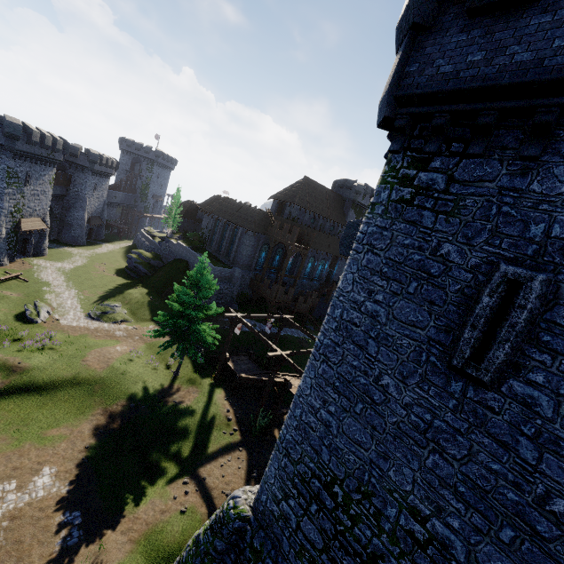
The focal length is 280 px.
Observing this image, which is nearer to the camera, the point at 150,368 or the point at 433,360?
the point at 433,360

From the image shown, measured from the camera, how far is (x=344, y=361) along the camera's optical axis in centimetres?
832

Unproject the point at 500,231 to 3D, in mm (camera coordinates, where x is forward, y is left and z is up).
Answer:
(5980, -4593, 1065)

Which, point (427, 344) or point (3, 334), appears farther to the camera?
point (3, 334)

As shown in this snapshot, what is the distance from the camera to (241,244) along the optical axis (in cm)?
4191

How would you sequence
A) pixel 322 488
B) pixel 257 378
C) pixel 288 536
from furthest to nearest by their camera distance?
1. pixel 257 378
2. pixel 288 536
3. pixel 322 488

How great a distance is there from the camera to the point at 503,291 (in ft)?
18.7

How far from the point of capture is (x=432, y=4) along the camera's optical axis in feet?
22.6

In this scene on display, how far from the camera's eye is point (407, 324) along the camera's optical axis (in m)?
7.15

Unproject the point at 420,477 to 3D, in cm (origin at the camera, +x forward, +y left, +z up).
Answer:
(656, -320, -451)

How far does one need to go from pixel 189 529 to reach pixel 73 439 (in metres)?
8.97

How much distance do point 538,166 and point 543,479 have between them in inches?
232

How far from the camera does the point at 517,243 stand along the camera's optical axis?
18.9 ft

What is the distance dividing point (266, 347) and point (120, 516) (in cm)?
2160

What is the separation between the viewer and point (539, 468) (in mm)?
5185

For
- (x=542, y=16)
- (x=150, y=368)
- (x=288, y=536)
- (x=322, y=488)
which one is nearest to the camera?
(x=542, y=16)

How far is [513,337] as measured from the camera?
5.47 m

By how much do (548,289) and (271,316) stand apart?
22.5 metres

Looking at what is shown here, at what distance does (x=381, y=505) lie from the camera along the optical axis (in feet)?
23.4

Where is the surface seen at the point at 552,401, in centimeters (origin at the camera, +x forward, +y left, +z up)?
(516, -491, -217)

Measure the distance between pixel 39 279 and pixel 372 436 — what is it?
43.2 metres

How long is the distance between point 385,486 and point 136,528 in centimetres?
1305

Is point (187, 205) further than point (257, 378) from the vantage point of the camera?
Yes
